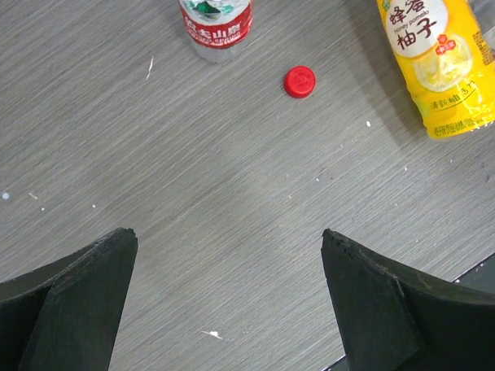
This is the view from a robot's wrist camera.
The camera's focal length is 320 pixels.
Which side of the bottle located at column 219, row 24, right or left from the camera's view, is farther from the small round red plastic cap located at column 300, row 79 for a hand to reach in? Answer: left
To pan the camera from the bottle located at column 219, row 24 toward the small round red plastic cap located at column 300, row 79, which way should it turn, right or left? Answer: right
